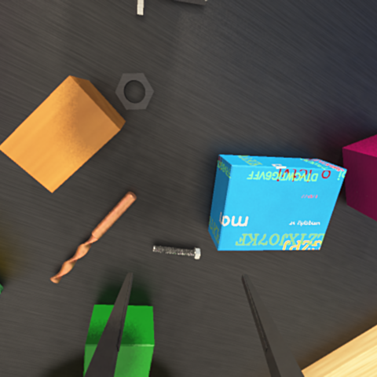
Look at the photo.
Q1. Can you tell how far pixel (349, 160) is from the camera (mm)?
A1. 183

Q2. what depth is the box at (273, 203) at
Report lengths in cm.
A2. 15.9

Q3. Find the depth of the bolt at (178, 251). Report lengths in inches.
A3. 7.4

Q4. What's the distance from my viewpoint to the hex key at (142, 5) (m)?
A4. 0.127

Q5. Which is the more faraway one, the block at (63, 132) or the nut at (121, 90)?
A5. nut

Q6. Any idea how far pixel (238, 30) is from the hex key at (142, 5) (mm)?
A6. 57

